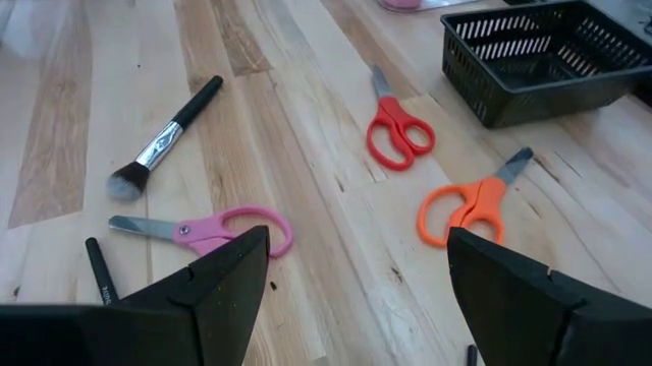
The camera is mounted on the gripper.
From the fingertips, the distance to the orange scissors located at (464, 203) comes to 16.3cm.
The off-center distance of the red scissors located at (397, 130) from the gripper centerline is 5.0cm right.
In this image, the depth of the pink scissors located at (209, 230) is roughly 22.3cm.
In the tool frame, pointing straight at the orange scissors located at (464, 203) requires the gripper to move down.
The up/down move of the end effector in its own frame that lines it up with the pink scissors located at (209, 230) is 5.2cm down.
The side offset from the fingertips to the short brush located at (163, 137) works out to 14.1cm left.
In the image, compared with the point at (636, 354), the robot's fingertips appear higher.
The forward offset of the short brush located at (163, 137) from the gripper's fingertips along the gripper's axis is 16.3cm.
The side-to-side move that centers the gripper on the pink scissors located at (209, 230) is 9.0cm left.
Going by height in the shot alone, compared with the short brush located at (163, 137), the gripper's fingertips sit lower.
